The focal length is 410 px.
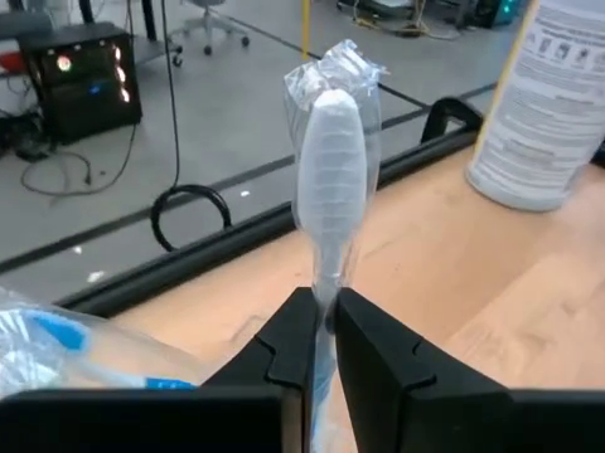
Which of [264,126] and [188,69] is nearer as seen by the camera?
[264,126]

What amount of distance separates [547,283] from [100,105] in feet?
7.300

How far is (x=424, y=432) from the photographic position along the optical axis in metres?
0.054

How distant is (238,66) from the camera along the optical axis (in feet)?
9.783

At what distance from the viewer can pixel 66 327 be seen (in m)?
0.107

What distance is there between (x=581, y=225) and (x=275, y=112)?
218.9 cm

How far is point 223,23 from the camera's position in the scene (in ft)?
11.100

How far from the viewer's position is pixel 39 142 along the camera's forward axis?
1.972 metres

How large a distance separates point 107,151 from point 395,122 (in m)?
1.603

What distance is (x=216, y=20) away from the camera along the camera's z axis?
3398 millimetres

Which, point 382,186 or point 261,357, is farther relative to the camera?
point 382,186

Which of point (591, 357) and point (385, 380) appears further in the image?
point (591, 357)

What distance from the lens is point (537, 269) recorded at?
362 millimetres

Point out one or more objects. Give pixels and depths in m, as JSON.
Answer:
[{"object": "wrapped toothbrush", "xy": [328, 139], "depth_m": 0.090}]

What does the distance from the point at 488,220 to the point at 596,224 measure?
113 mm

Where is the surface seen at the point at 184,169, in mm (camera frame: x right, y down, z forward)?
(-563, -273, 1927)

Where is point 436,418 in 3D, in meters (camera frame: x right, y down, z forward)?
(0.016, 0.024, 0.050)

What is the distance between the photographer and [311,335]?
0.255 feet
